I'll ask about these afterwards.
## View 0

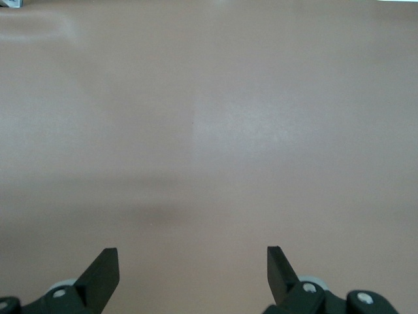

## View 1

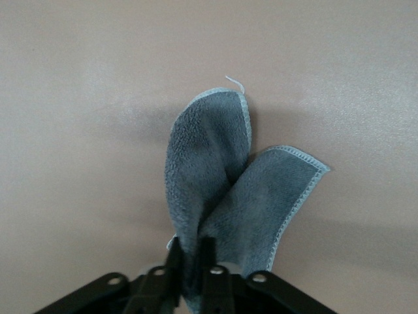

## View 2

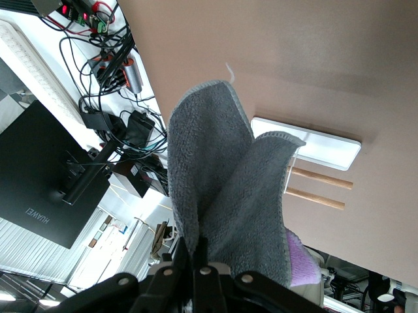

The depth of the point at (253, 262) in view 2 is seventeen centimetres.
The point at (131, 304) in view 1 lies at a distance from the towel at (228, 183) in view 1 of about twelve centimetres.
